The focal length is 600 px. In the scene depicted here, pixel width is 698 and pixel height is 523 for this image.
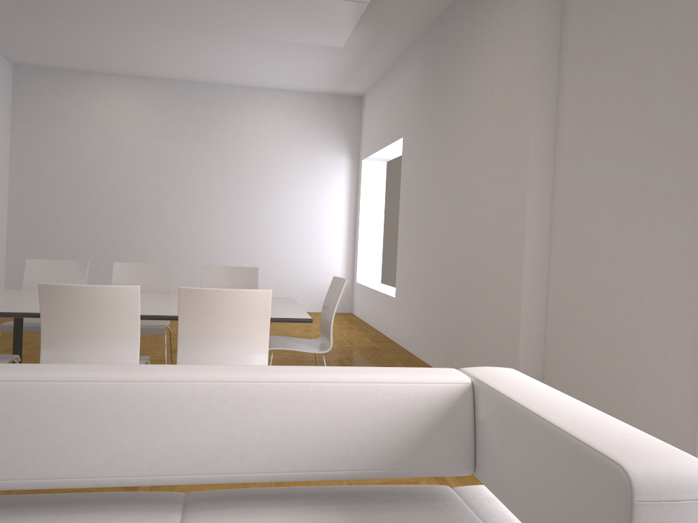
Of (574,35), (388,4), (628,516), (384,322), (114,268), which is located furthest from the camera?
(384,322)

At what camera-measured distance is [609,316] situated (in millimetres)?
3461

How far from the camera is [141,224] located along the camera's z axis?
915cm

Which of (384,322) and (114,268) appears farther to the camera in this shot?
(384,322)

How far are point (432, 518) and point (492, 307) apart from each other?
320 cm

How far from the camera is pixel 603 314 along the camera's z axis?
3518 millimetres

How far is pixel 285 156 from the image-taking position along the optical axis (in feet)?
31.3

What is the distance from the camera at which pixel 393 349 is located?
22.1 ft

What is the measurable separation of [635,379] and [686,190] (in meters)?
1.03

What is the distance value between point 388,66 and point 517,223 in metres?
4.39

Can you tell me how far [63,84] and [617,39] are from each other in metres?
7.98

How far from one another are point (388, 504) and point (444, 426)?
0.25 m

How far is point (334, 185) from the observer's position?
9.69 m

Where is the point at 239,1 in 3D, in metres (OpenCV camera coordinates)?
(-0.99, -2.26, 5.50)

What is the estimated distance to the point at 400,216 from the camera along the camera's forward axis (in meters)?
7.21

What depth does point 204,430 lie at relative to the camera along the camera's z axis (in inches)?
57.8

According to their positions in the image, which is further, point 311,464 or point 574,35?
point 574,35

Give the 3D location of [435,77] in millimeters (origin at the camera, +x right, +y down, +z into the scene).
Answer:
(882, -1737, 6136)

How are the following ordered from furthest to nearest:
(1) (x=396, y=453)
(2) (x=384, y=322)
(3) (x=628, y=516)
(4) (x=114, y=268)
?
1. (2) (x=384, y=322)
2. (4) (x=114, y=268)
3. (1) (x=396, y=453)
4. (3) (x=628, y=516)

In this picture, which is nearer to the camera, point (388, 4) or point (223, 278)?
point (223, 278)

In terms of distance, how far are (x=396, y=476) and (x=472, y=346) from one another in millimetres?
3486

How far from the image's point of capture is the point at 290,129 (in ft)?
31.3

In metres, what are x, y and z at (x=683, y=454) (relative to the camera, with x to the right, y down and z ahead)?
(0.60, 0.37, 1.09)
